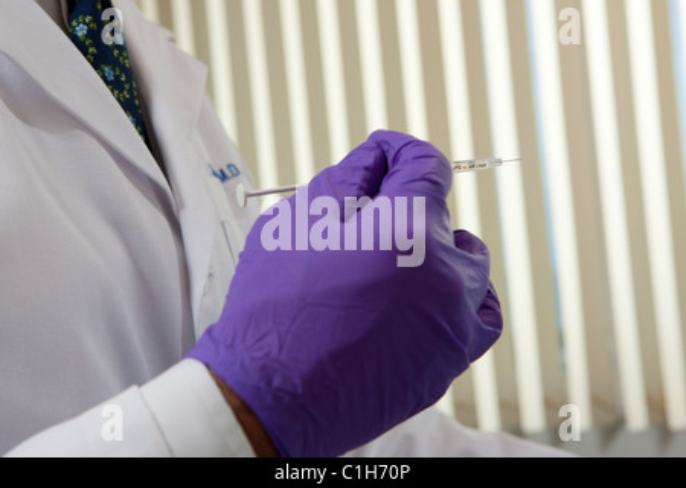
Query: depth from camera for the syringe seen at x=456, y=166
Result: 54.9 centimetres
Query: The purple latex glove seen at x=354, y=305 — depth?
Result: 43.1 centimetres
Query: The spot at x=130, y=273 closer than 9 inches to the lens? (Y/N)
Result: N
